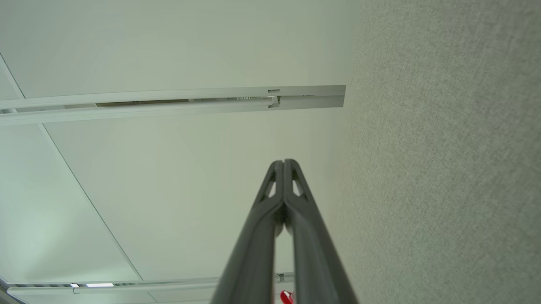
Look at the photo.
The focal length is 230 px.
**distance camera the spot at pixel (387,14)
[inches]**
~9.7 inches

**Measure the straight-line distance from the spot at pixel (113,15) to the spot at pixel (387,14). [inches]**
~26.6 inches

**Estimate depth: the spot at pixel (492,265). [inches]**
~5.3 inches

**Compute the depth of the spot at pixel (309,56) in camera coordinates. [inches]**
~25.9 inches

**Can you tell if the spot at pixel (113,15) is more than 38 inches away from the camera?**
no

